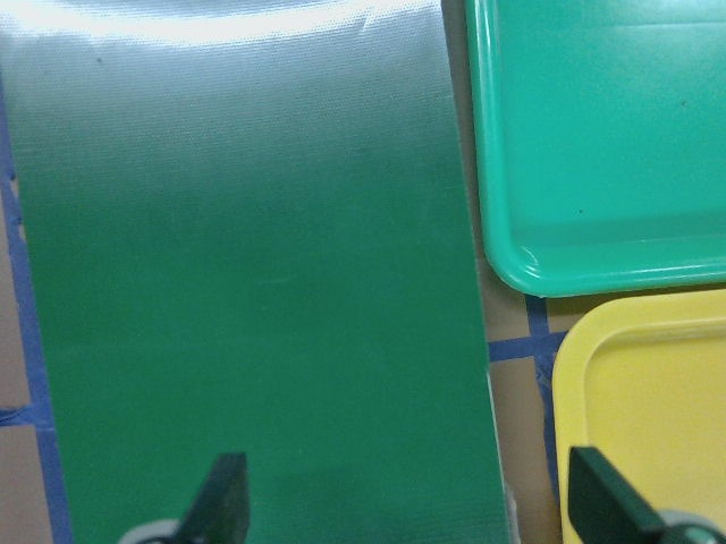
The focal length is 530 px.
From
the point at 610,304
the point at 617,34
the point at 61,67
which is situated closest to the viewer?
the point at 61,67

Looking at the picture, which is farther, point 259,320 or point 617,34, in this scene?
point 617,34

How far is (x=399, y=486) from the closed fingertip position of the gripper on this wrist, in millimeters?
29

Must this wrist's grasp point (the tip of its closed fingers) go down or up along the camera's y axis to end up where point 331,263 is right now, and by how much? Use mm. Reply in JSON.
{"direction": "up", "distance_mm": 61}

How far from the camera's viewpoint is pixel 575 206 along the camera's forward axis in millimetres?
255

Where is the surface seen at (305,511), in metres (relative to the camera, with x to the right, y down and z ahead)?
(-0.021, 0.083, 0.182)

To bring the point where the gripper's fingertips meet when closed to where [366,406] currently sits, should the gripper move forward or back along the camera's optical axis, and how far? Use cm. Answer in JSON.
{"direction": "forward", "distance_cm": 2.2}

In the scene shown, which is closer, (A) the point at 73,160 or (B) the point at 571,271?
(A) the point at 73,160

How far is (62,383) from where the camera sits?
0.572 ft

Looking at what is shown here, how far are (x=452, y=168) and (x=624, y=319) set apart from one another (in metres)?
0.110

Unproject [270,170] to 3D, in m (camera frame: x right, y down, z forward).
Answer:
(-0.032, -0.034, 0.179)

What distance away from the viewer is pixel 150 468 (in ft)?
0.582

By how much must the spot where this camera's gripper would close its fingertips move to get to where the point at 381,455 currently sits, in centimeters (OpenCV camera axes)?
(-0.6, 0.6, 2.3)

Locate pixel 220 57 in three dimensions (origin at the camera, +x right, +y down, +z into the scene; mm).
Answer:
(-49, -72, 177)

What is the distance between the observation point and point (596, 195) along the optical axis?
0.839 feet

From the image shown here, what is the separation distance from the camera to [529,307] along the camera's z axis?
256mm

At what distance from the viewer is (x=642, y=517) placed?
0.110m

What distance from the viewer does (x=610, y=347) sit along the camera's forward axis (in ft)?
0.840

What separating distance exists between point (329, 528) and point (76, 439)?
90 mm

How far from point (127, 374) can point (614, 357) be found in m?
0.216

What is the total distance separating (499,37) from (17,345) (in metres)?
0.267

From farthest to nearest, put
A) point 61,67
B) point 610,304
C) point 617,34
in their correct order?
point 617,34 > point 610,304 > point 61,67

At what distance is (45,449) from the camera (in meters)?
0.244

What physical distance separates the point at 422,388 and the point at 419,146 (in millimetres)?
84

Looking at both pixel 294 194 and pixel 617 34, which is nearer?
pixel 294 194

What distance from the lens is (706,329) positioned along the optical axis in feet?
0.832
